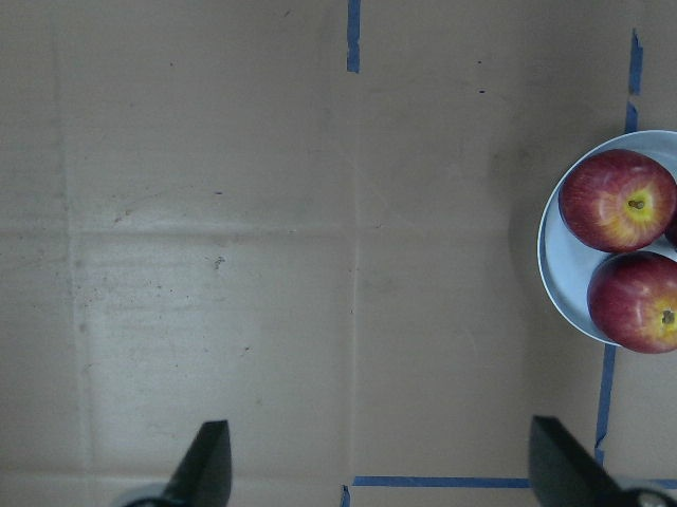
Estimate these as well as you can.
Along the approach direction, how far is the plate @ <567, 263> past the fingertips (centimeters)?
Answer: 26.5 cm
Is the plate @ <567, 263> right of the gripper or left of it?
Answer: right
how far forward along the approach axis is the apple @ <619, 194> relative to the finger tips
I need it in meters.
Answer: 0.203 m
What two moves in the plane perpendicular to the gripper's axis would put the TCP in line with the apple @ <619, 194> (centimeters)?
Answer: right by 18.8 cm, up by 7.8 cm
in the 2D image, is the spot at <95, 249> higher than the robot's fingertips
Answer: yes
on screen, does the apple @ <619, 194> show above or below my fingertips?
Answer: above
